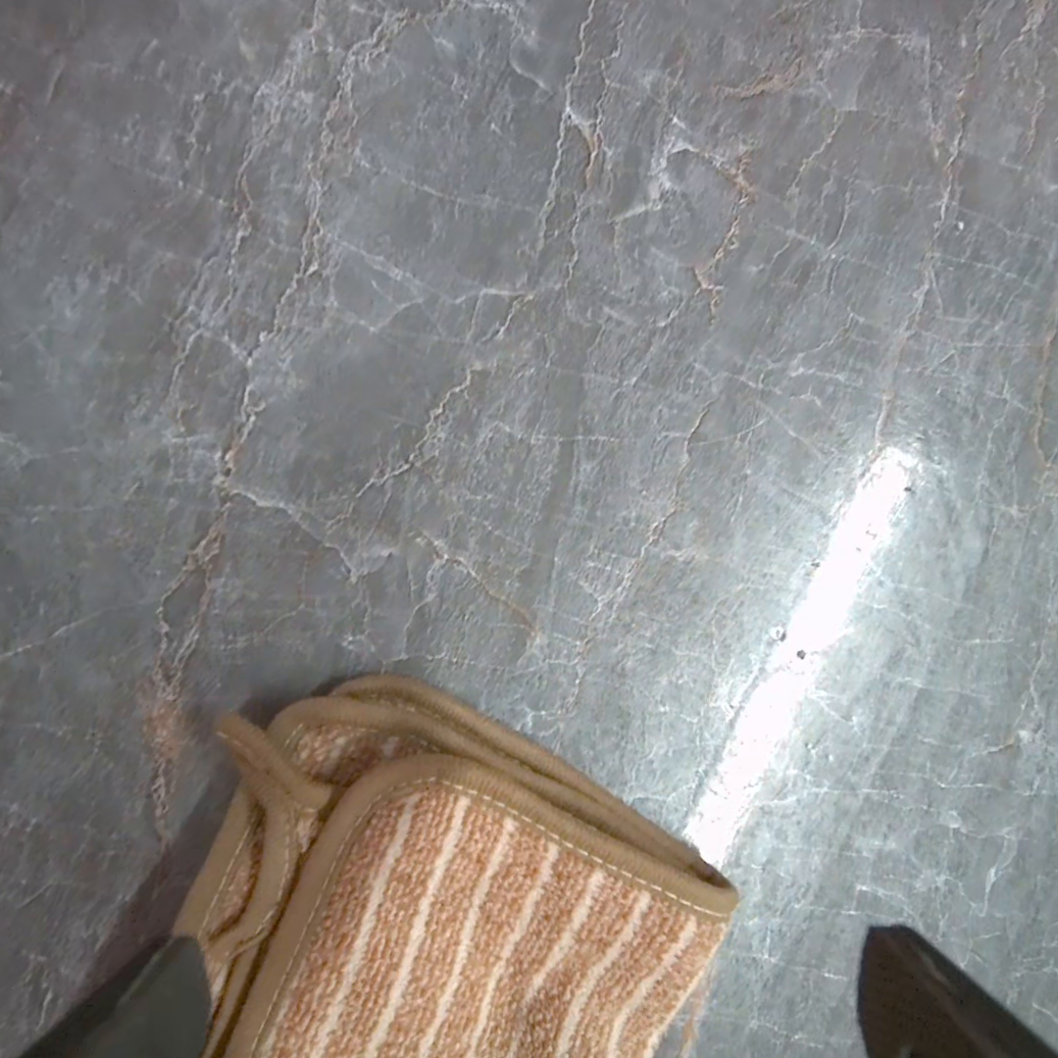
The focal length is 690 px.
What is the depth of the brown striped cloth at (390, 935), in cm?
17.5
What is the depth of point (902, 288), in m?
0.216
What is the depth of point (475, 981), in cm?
18.1
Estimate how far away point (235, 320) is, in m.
0.187
